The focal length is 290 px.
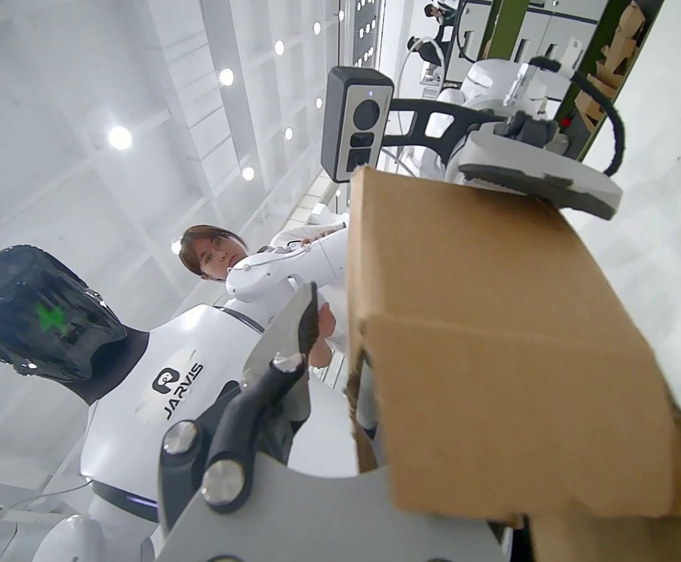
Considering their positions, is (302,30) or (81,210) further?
(302,30)

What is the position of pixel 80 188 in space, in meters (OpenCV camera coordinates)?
(-2.881, -1.016, 3.109)

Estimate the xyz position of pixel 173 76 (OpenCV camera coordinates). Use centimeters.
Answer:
(-204.7, -249.5, 345.0)

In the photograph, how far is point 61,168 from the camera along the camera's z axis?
2.922m

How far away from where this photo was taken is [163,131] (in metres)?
3.732

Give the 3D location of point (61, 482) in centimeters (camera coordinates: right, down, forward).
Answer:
(-334.4, 240.7, 318.3)

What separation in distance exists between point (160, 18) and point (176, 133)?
1275 mm

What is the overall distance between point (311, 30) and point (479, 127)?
638.5 cm

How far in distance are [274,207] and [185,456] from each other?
576.1cm

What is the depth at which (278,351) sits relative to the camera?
0.090 meters

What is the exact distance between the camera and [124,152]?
340.5 cm

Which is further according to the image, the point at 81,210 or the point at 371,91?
the point at 81,210

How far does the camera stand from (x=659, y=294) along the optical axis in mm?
258

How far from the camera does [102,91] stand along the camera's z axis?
3.077 meters

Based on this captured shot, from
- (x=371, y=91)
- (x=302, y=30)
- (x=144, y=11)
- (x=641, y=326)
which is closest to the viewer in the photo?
(x=371, y=91)

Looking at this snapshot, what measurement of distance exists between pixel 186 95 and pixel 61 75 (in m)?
1.293

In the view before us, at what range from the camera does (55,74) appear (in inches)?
104.65

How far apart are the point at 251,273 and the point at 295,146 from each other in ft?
18.827

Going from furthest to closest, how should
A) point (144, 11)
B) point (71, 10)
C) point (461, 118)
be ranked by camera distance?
point (144, 11) → point (71, 10) → point (461, 118)

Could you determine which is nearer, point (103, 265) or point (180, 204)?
point (103, 265)

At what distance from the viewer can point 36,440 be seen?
2911 millimetres

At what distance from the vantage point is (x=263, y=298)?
21.38 inches

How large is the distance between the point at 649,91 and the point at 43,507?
5569 millimetres
